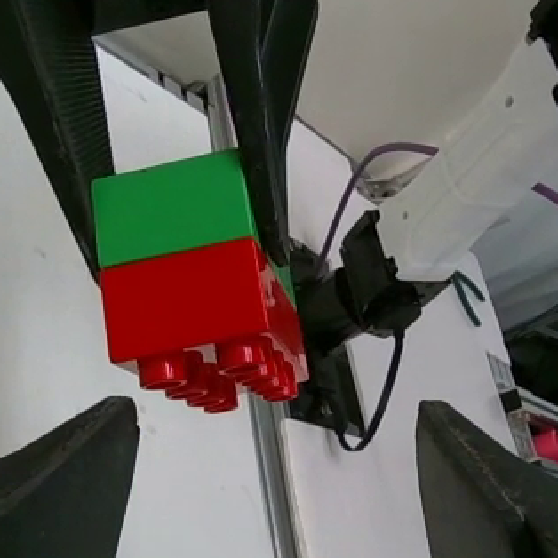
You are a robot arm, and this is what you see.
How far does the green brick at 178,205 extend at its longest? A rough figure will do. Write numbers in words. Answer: Thirty-one millimetres.
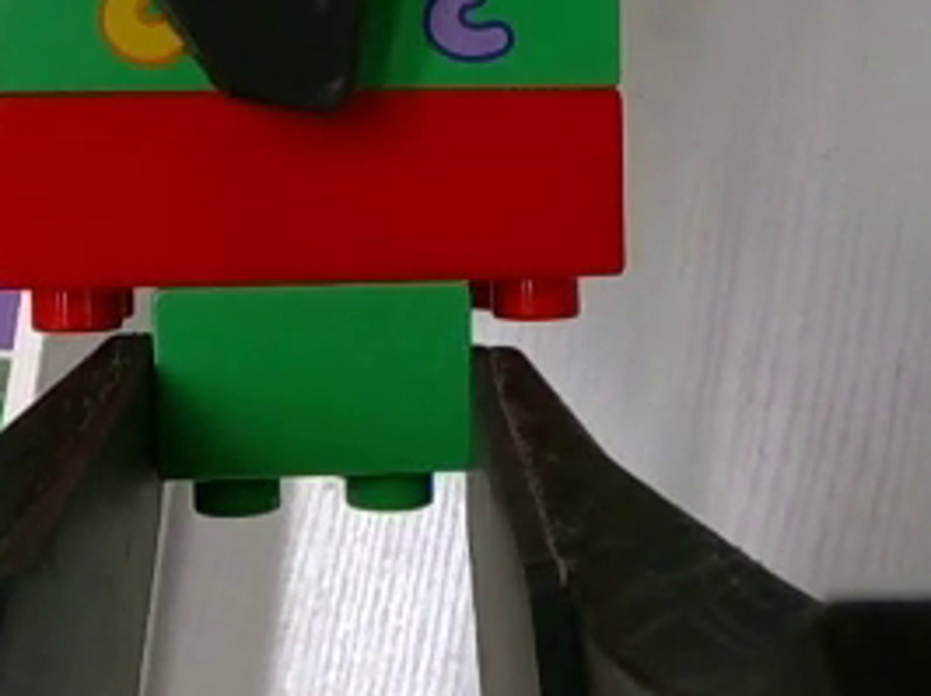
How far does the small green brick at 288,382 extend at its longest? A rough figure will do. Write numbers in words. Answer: Thirty-one millimetres.
